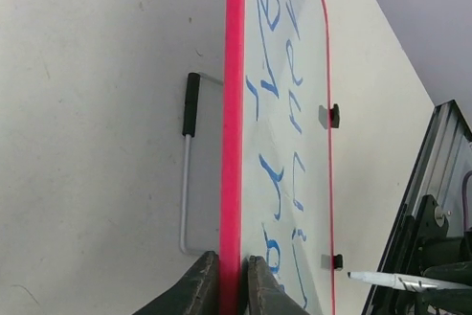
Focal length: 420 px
**Left or right: which way must the jaws travel to line up with the white pen at (409, 282)?
1) right 2) left**
1

**With 16 cm more along my pointing direction, would I still be short of the board at (276, 136)?
1) Yes 2) No**
2

**what sideways move puts the gripper in line with the board at (276, 136)?**
1.8 cm to the right

